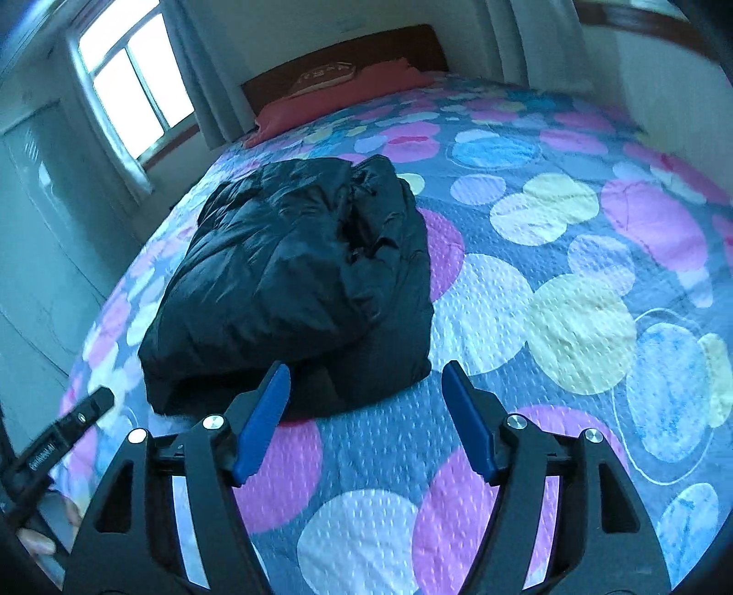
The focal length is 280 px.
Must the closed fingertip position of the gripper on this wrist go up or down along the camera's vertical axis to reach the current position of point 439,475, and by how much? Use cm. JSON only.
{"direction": "down", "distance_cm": 7.3}

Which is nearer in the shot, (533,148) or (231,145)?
(533,148)

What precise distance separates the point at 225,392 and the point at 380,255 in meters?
0.162

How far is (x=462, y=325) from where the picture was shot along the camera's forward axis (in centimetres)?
21.2

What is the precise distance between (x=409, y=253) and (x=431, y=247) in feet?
0.235

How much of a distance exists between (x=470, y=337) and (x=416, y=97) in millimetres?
968

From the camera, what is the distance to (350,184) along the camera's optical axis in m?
0.272

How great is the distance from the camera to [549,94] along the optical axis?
53.1 centimetres

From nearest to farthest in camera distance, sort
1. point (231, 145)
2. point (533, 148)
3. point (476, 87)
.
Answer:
point (533, 148)
point (476, 87)
point (231, 145)

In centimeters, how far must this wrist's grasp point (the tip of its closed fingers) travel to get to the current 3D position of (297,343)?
4.5

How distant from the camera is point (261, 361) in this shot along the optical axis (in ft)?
0.509

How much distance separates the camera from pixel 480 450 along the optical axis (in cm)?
6.8

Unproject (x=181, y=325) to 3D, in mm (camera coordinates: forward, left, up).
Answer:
(155, 121, -17)

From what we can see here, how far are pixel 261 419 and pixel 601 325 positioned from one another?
232 mm

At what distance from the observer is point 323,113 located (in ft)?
3.505

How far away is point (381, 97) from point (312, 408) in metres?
1.264

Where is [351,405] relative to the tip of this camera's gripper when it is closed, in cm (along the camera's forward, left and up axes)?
(6.0, 1.2, -3.8)

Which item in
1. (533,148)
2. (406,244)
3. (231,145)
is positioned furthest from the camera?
(231,145)

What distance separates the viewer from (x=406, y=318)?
0.627 feet

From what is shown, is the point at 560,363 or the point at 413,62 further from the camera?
the point at 413,62

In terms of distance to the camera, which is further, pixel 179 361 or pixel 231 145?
pixel 231 145

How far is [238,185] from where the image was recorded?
32.4cm

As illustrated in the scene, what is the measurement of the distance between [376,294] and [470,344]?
0.097 meters

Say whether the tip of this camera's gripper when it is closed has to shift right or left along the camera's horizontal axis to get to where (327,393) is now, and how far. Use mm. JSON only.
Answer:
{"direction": "left", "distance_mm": 28}

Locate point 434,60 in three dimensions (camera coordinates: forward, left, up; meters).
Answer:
(1.185, -0.395, 1.402)

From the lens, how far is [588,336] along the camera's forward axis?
16.4 cm

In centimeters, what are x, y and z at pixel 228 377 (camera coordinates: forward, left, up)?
(19.3, 10.6, -6.0)
